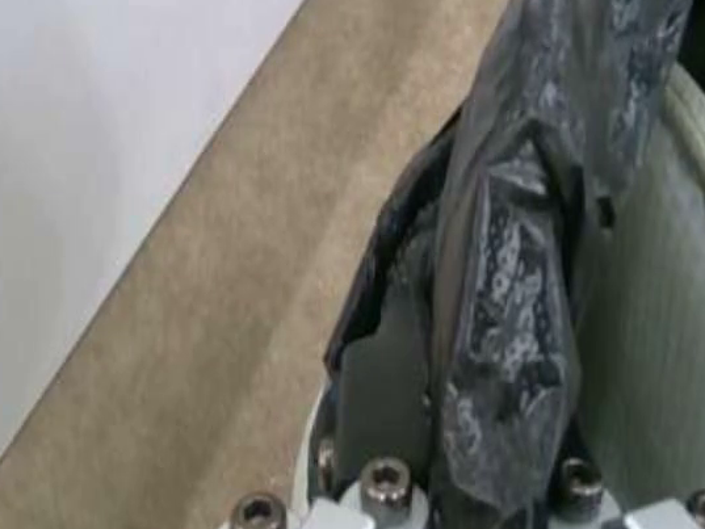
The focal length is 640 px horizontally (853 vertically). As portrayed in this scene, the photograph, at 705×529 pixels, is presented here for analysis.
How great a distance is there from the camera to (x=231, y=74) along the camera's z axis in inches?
26.23

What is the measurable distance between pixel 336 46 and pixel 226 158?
185 millimetres

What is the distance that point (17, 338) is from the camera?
0.479 meters

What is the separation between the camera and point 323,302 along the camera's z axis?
0.627 metres

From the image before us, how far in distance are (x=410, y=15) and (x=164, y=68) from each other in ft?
1.251

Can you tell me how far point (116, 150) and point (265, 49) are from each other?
0.835ft

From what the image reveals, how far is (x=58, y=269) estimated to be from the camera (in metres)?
0.497

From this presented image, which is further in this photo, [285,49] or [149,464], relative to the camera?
[285,49]

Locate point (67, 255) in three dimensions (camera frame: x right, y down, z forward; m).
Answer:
(-0.216, -0.004, 0.501)

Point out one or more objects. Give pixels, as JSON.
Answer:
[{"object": "crinkly black bag", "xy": [506, 292]}]

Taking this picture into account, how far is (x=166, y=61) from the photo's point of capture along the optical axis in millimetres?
541

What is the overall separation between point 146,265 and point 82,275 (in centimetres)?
7.9

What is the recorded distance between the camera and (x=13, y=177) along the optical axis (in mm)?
418

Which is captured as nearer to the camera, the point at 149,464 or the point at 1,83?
the point at 1,83

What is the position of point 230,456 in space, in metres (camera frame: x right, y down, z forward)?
(-0.103, 0.123, 0.546)

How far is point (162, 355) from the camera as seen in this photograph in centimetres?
57.3

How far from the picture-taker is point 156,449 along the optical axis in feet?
1.761

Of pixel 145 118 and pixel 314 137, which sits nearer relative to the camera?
pixel 145 118
